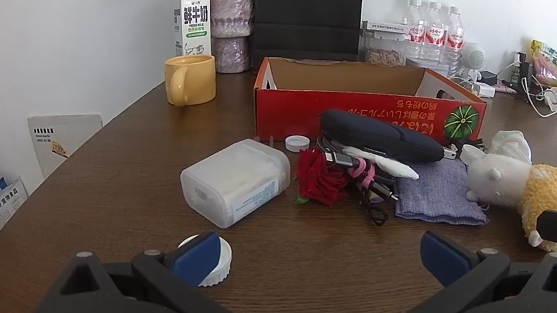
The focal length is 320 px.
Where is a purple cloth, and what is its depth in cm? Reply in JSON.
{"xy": [431, 198], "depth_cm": 29.1}
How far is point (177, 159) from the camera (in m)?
0.34
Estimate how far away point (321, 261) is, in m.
0.23
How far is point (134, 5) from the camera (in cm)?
71.8
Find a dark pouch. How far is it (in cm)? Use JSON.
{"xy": [406, 145], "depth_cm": 30.9}
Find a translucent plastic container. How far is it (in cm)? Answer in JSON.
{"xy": [228, 185], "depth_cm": 24.8}
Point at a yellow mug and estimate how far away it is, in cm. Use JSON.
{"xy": [190, 75], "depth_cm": 48.8}
